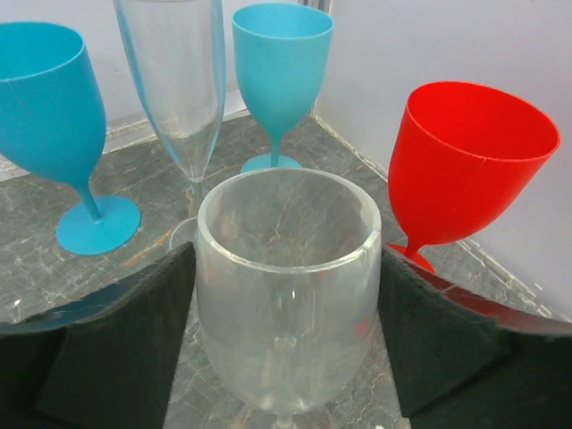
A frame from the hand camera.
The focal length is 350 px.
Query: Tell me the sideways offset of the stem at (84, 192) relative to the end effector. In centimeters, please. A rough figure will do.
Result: 17 cm left
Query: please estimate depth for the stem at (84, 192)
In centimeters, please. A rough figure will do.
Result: 29 cm
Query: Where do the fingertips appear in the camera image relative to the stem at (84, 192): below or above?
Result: below
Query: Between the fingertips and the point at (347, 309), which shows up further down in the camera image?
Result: the point at (347, 309)
